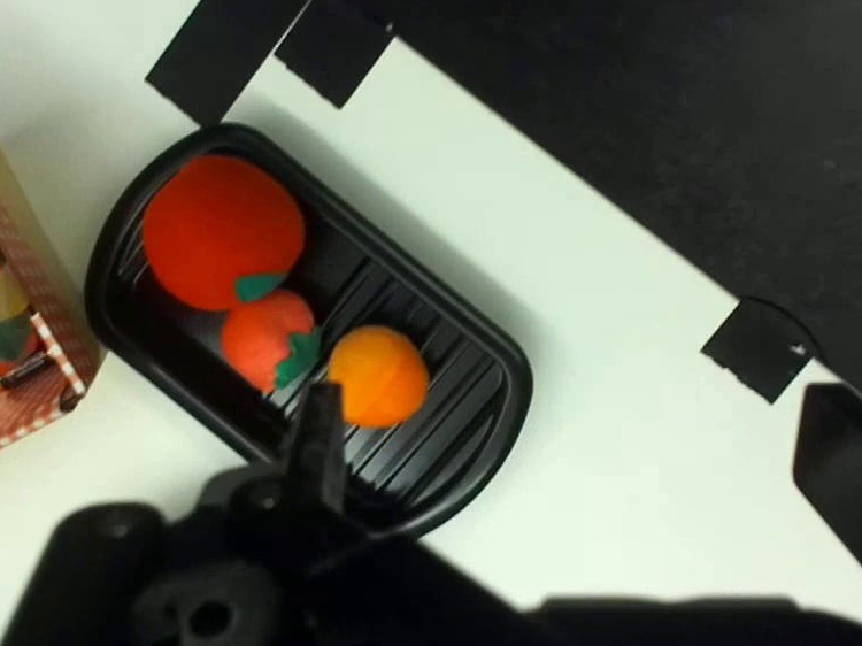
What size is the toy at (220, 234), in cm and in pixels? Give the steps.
True size ~ 7.9 cm
Edges: (166, 289), (275, 180)
Size in pixels = sqrt((275 - 166)**2 + (289 - 180)**2) = 154 px
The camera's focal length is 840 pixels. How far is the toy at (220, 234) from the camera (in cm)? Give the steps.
Distance = focal length * true size / size in pixels = 840 * 7.9 / 154 = 43.1 cm
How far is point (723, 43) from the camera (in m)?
1.188
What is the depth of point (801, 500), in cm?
47.4
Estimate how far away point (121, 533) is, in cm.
10.5
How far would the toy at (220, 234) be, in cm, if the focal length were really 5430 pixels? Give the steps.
Distance = focal length * true size / size in pixels = 5430 * 7.9 / 154 = 278.6 cm
